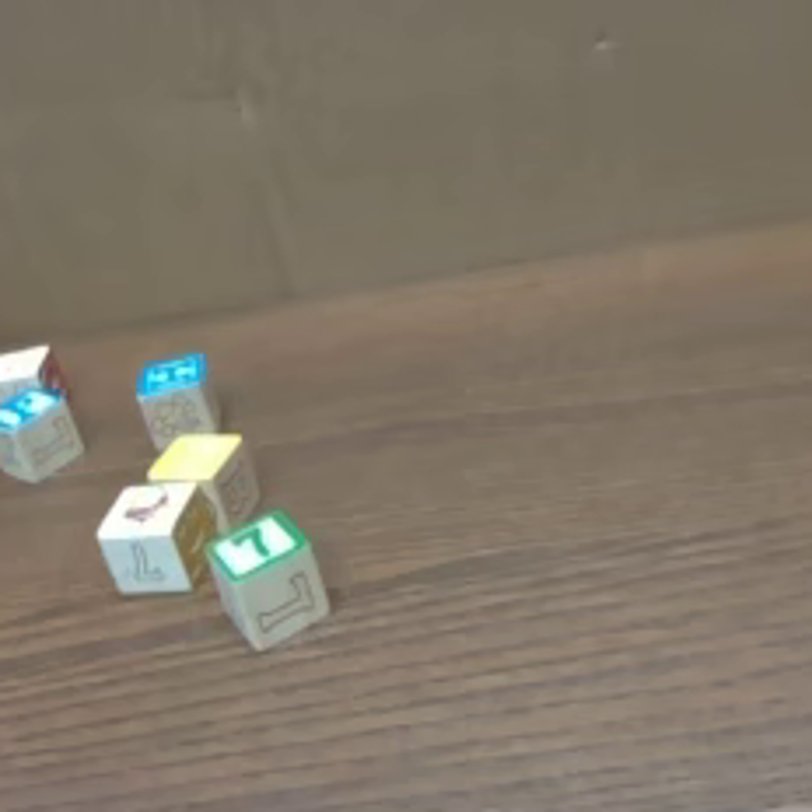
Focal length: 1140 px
Operator: Find the distance between the pale wooden cube at (267, 565) and the camera.
Robot: 0.382 m.
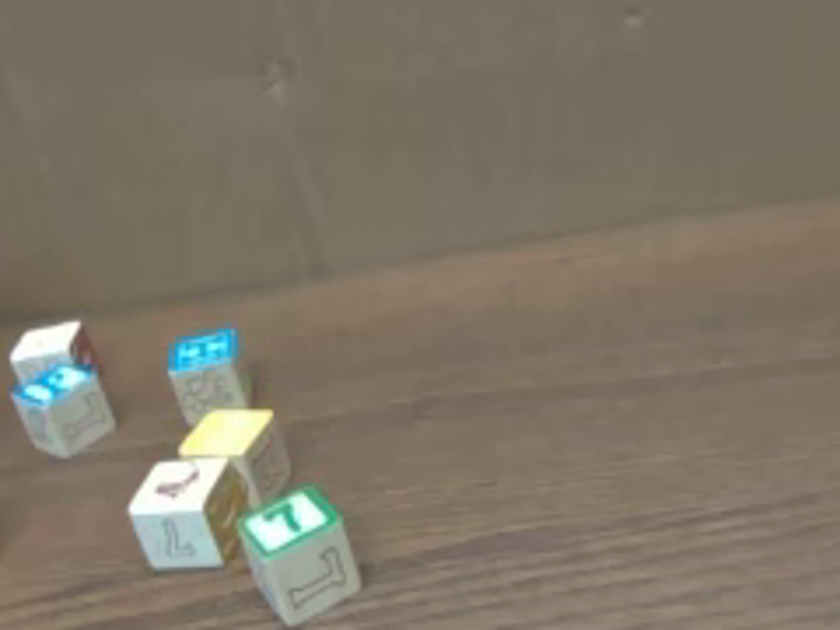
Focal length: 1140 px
Operator: Find the distance between the teal-sided cube at (292, 533) and the camera.
Robot: 0.383 m.
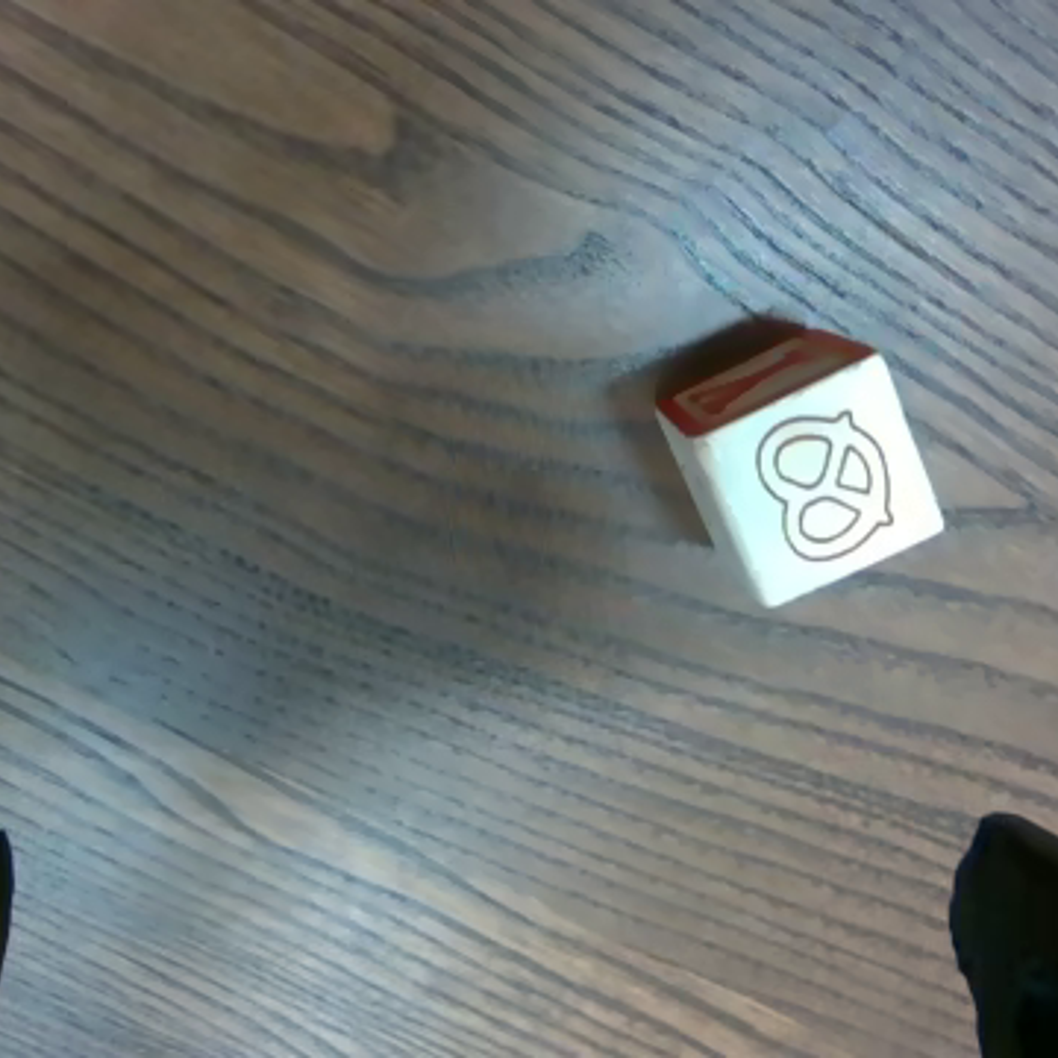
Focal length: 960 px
Operator: Find the distance between the white football cube and the camera.
Robot: 0.138 m.
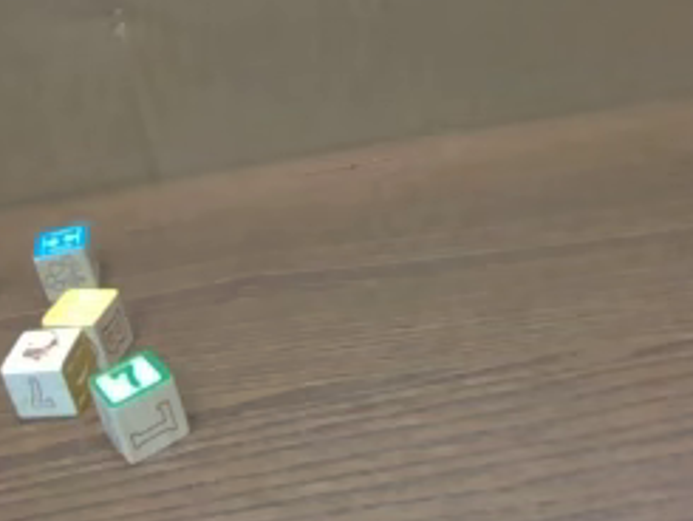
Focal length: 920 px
Operator: Find the distance between the pale wooden cube at (52, 363) and the camera.
Robot: 0.415 m.
